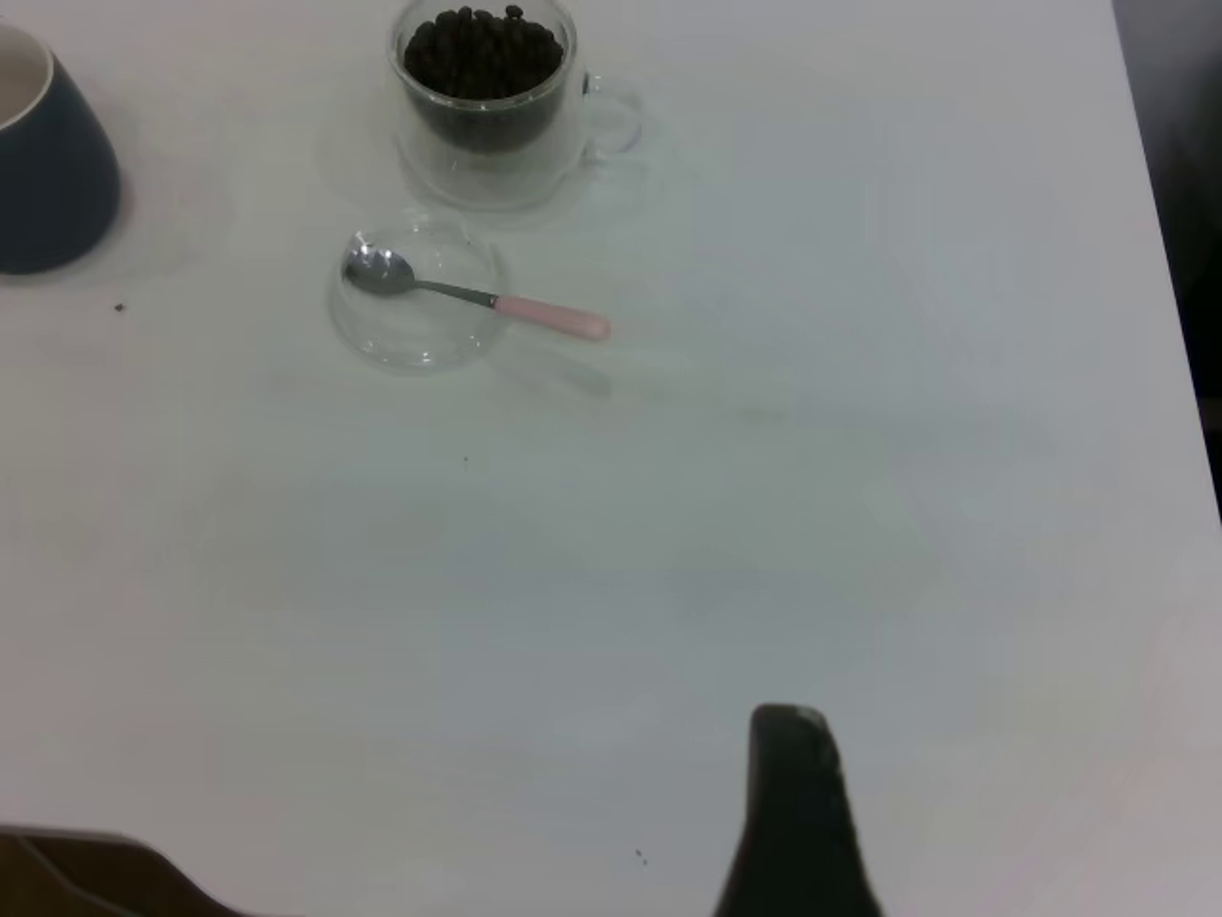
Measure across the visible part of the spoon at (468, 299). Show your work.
Physical size ≈ 12.9 cm
Edges: (347, 261), (596, 339)
Apparent size = sqrt((596 - 347)^2 + (339 - 261)^2) = 261 px
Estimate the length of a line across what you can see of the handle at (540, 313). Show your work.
Physical size ≈ 5.6 cm
Edges: (495, 302), (608, 331)
Apparent size = sqrt((608 - 495)^2 + (331 - 302)^2) = 117 px
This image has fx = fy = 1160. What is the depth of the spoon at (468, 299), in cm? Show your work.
Distance from the camera = focal length * physical size / apparent size = 1160 * 12.9 / 261 = 57.3 cm
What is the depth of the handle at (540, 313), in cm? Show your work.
Distance from the camera = focal length * physical size / apparent size = 1160 * 5.6 / 117 = 55.5 cm
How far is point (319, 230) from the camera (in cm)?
58.1
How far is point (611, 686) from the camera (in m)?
0.471
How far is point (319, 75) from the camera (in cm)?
63.2
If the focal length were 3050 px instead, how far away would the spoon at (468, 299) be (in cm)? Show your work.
Distance from the camera = focal length * physical size / apparent size = 3050 * 12.9 / 261 = 150.7 cm
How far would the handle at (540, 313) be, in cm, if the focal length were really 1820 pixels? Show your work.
Distance from the camera = focal length * physical size / apparent size = 1820 * 5.6 / 117 = 87.1 cm
